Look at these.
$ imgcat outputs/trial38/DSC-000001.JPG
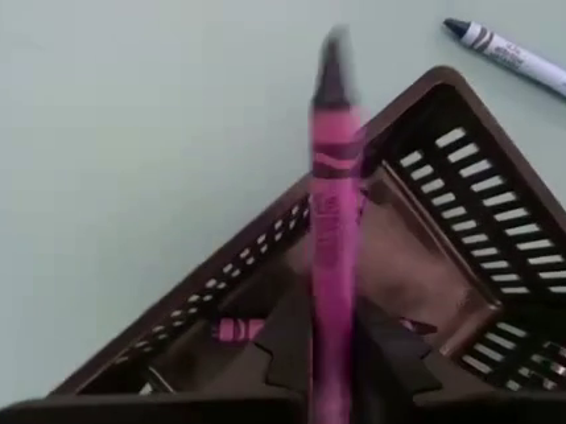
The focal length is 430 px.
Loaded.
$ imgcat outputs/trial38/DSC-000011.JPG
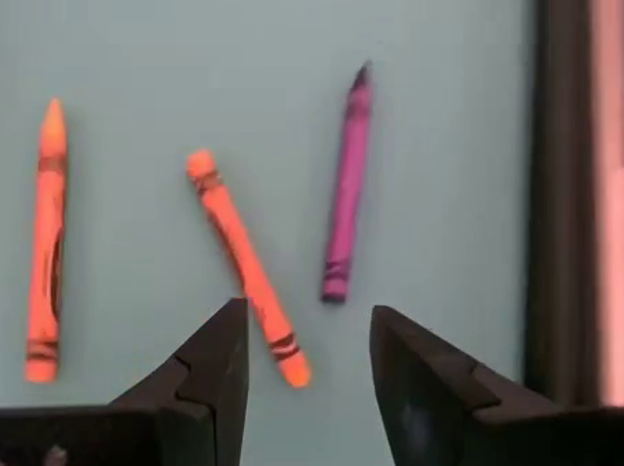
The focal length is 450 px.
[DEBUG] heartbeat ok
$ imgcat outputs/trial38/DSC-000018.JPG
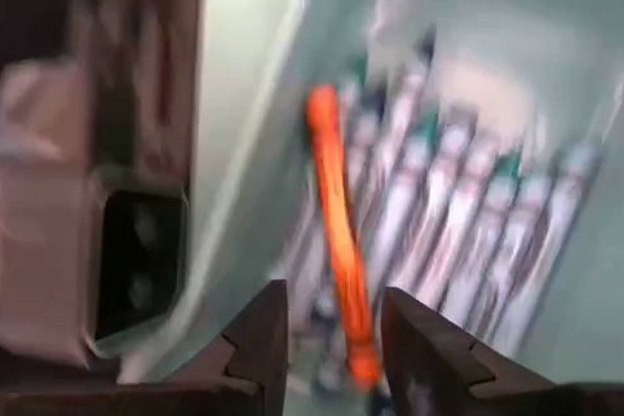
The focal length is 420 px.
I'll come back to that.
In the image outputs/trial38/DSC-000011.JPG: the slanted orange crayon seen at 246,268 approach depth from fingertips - 0.042 m.
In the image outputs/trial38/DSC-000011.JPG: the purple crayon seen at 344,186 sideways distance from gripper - 0.018 m to the right.
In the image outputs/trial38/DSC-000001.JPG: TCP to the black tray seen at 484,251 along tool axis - 0.068 m.
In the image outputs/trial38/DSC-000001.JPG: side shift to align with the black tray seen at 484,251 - 0.069 m to the right.
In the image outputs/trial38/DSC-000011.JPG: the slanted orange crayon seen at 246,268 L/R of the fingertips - Left.
